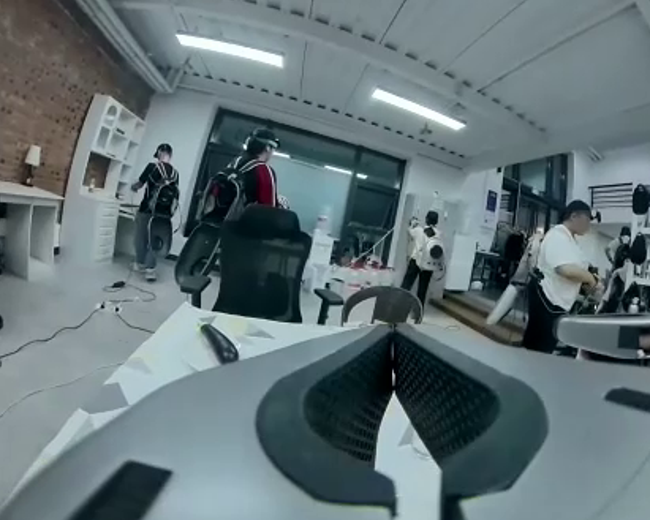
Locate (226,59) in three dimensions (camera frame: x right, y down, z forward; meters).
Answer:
(-1.495, -2.558, 2.538)

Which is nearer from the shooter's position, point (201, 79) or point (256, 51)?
point (256, 51)

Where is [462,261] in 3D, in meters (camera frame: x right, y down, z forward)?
(2.453, 0.107, 3.875)

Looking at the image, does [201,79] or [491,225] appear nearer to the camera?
[201,79]

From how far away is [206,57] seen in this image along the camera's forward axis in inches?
100.30

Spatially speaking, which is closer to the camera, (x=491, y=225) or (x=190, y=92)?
(x=190, y=92)

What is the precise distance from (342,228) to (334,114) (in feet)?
6.50

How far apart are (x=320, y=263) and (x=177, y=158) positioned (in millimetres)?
2789

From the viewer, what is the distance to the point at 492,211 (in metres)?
4.26

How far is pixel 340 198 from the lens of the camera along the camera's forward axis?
4163 millimetres

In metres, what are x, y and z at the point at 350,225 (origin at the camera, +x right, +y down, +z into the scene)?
(0.435, -0.610, 4.204)

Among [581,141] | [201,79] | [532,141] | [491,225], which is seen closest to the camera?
[581,141]

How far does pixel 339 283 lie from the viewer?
374.2 centimetres

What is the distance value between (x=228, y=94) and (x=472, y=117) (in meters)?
3.80

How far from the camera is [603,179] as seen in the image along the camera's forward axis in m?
3.93

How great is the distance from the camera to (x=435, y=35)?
4.470 feet

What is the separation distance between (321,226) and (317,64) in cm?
225.2

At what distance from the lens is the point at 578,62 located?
2.813 feet

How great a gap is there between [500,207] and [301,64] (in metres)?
5.13

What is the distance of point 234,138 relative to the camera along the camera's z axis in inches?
150.09

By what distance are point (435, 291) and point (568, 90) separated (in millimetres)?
3560

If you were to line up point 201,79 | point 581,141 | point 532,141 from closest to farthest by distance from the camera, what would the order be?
point 581,141 < point 532,141 < point 201,79

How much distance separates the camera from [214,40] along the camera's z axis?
1.71 meters
